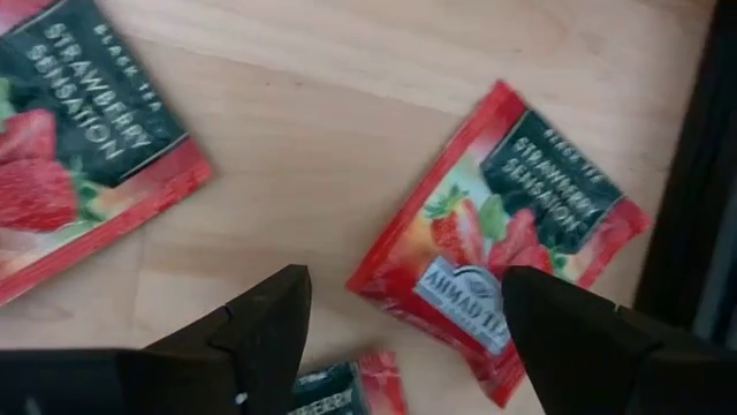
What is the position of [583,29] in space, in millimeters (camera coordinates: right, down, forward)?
(62, -53, 108)

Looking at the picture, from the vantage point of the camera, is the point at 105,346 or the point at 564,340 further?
the point at 105,346

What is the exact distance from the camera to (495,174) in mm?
110

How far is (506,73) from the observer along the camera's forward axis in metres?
0.11

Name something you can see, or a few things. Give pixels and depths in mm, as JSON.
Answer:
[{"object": "red strawberry sachet", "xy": [501, 248], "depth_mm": 113}, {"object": "black frame rail", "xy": [714, 173], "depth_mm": 112}]

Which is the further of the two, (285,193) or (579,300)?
(285,193)

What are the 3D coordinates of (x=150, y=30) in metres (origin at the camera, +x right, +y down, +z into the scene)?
(-0.055, -0.045, 0.092)

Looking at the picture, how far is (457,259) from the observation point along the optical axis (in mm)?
111

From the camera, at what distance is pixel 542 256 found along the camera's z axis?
11.5 cm

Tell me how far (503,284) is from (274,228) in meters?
0.07

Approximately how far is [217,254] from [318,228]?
0.093 ft

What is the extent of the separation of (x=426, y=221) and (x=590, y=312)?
0.158 ft

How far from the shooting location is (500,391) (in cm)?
11.8

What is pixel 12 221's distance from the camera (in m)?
0.09

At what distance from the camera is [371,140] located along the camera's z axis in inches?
4.08

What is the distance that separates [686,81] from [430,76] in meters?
0.08

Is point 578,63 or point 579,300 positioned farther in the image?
point 578,63

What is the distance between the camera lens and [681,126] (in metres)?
0.12
